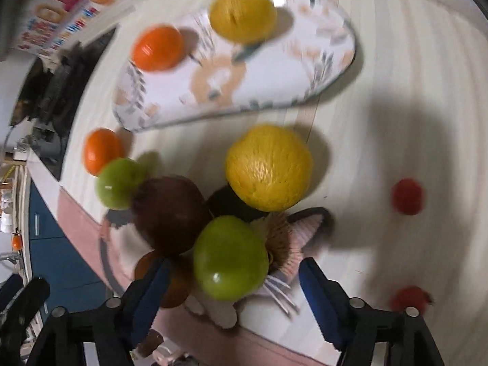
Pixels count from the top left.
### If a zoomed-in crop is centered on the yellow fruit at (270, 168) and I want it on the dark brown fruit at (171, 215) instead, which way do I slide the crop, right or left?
left

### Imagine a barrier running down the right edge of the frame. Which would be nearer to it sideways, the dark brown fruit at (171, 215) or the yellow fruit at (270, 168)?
the yellow fruit

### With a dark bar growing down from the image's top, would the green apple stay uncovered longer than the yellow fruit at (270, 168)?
yes

